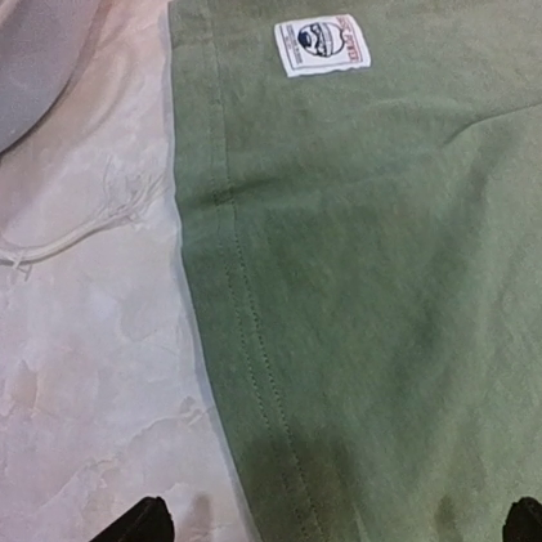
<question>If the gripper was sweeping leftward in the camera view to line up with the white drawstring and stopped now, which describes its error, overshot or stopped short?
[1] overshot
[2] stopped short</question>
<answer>[2]</answer>
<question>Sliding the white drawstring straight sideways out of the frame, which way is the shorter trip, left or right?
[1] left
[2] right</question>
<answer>[1]</answer>
